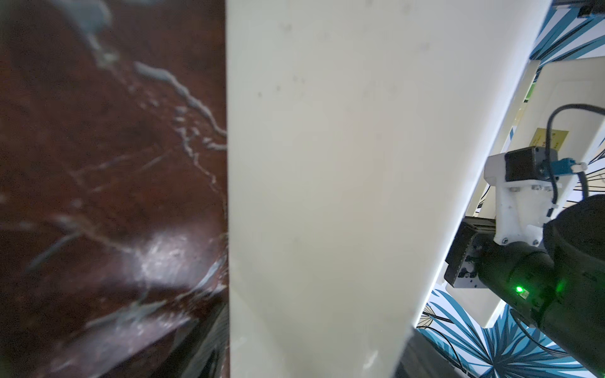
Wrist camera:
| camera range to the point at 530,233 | 0.205m |
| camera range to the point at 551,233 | 0.188m |
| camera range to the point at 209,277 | 0.085m |
